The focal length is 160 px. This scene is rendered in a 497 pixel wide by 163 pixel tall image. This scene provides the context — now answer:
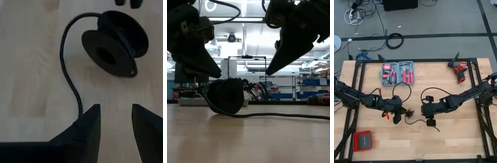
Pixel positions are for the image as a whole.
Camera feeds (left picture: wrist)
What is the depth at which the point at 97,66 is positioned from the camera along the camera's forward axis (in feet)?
0.669

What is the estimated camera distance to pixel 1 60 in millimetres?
218

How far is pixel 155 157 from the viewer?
64 millimetres

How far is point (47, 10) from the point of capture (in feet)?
0.800

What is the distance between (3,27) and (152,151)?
0.247 metres

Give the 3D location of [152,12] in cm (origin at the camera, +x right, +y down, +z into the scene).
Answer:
(11.1, -10.8, 23.0)

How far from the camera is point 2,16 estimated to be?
0.245m

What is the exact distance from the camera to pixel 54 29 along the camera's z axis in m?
0.230

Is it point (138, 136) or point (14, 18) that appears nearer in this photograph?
point (138, 136)

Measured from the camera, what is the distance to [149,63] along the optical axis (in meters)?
0.199

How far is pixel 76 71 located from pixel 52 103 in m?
0.050

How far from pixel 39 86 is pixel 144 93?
0.131 meters

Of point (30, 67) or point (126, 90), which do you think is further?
point (30, 67)

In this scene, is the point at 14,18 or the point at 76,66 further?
the point at 14,18

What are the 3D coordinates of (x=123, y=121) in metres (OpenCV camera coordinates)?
(0.049, 0.047, 0.176)

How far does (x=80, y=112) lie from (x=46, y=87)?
5.3 centimetres

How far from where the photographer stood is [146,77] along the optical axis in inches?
7.59

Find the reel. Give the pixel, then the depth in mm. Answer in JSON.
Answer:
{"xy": [115, 37], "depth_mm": 141}
